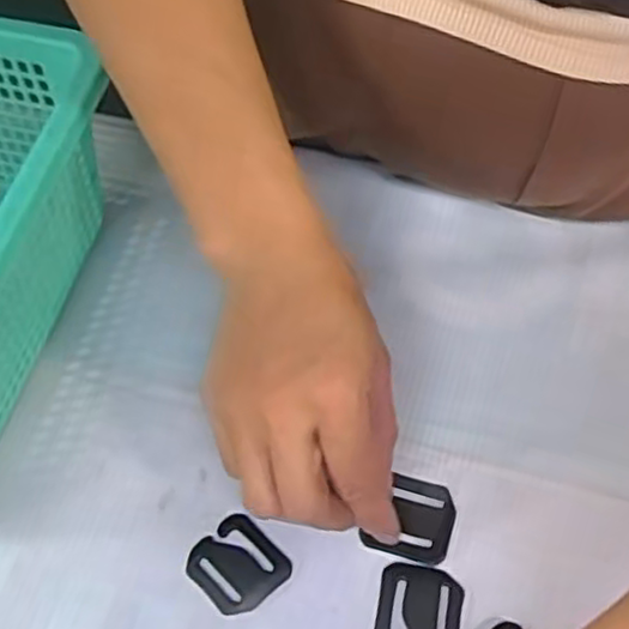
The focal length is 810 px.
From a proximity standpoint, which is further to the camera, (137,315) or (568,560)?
(137,315)

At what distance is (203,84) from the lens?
12.00 inches

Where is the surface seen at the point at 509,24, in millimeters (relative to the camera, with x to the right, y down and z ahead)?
(70, -102, 295)

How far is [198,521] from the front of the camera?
0.35 m

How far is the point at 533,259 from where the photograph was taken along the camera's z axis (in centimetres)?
41.4

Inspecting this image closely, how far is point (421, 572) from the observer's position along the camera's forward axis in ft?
1.09

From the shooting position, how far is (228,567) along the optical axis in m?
0.34

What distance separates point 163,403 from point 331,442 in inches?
4.52

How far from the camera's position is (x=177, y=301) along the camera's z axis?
41.7 cm

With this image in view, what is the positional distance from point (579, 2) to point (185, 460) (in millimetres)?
246

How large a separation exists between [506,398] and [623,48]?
6.25 inches

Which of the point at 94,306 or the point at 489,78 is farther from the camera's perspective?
the point at 94,306

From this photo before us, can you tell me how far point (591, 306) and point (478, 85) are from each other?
13.8 centimetres

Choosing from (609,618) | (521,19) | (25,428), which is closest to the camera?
(609,618)

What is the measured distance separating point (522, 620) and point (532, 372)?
0.12 m

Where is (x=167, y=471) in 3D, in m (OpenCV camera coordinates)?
(-0.068, 0.073, 0.369)

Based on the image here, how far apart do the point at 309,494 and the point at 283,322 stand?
67 millimetres

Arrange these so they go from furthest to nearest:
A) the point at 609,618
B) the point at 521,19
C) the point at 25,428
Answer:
the point at 25,428
the point at 521,19
the point at 609,618

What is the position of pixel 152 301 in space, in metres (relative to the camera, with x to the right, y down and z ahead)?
(-0.082, -0.006, 0.420)

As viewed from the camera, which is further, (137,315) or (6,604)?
(137,315)

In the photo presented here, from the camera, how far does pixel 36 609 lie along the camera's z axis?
13.35 inches

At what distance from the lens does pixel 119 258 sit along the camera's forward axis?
43.9cm

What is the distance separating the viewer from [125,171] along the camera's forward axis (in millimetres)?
468
